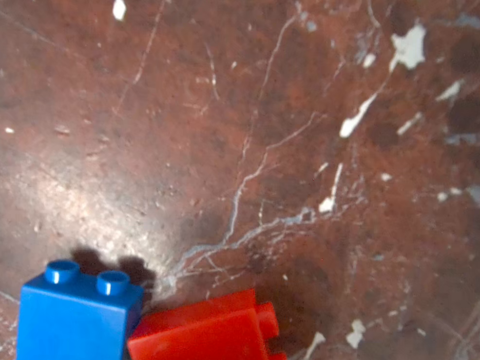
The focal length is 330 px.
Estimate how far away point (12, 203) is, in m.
0.11
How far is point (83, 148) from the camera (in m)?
0.10
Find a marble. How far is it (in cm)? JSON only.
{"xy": [382, 119], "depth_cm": 9.6}
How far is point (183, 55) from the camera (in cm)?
9.6
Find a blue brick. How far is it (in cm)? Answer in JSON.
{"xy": [80, 312], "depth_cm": 9.4}
